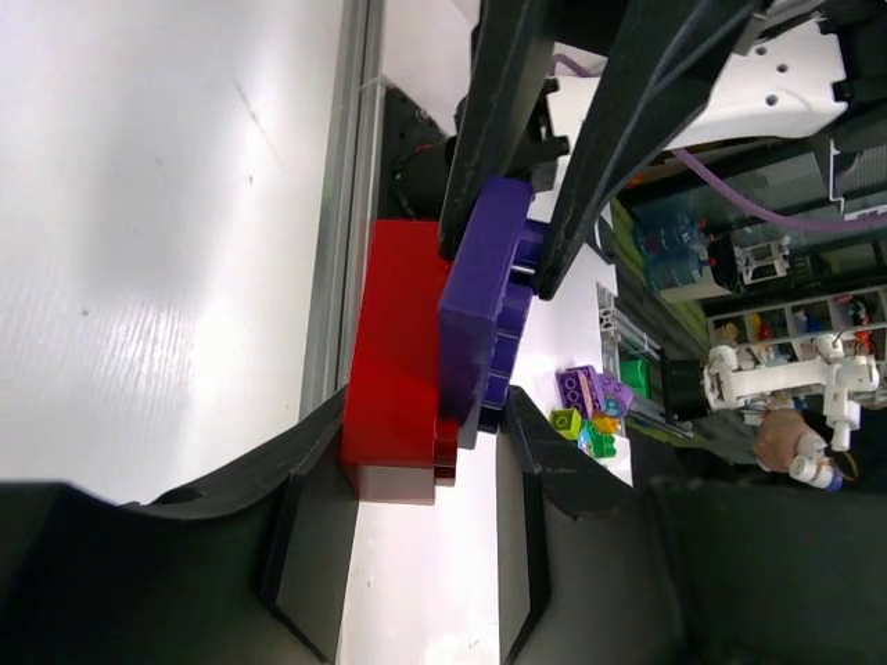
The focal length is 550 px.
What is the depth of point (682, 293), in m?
4.427
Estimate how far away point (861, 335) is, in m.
5.763
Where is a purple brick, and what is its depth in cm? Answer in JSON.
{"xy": [485, 308], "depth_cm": 9.3}
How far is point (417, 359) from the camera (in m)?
0.117
